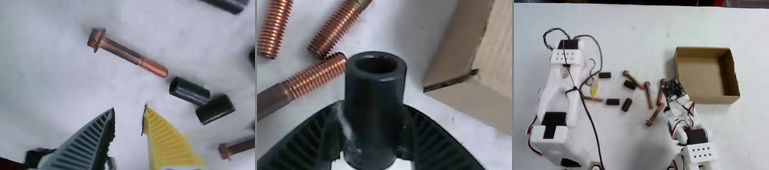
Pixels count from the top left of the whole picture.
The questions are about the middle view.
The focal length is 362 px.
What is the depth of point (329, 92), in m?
0.183
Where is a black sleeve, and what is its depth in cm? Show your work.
Pixel: (374, 109)
Edges: (341, 110), (403, 113)
Span in the image = √((403 − 341)² + (113 − 110)²) = 62 px
Real span ≈ 2.2 cm
Depth = focal length × real span ÷ span in the image = 362 × 2.2 ÷ 62 = 12.8 cm
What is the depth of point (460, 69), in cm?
15.8
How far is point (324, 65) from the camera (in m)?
0.176
